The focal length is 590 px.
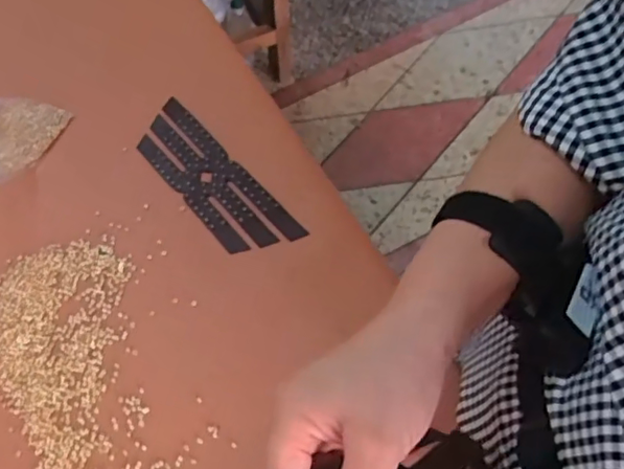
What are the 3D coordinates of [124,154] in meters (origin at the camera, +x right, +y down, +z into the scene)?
(-0.201, -0.086, 0.612)

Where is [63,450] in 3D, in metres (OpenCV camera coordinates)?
(-0.209, 0.181, 0.488)

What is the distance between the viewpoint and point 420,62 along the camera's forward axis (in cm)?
152.5

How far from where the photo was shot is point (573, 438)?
32.8cm

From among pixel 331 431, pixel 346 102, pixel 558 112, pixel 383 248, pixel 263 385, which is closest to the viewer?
pixel 331 431

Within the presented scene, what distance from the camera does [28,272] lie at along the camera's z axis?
0.548 metres

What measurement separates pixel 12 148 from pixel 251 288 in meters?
0.311

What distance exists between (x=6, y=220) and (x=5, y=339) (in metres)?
0.125

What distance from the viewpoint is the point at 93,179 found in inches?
23.78

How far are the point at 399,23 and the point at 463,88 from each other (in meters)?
0.256

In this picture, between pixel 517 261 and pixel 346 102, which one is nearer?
pixel 517 261

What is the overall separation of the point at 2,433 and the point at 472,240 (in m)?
0.419

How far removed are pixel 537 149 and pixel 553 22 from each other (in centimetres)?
137.2

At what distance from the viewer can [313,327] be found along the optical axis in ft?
1.777

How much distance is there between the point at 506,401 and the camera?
1.319 ft

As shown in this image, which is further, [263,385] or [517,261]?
[263,385]

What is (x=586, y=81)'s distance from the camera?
337 mm

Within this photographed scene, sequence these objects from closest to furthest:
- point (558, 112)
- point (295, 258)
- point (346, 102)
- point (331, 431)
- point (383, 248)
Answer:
point (331, 431) < point (558, 112) < point (295, 258) < point (383, 248) < point (346, 102)

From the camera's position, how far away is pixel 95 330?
0.531 m

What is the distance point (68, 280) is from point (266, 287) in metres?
0.190

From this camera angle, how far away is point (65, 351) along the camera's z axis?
522 millimetres

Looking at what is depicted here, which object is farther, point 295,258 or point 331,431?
point 295,258

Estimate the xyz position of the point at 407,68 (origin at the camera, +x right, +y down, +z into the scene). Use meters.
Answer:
(0.233, -0.419, 1.520)
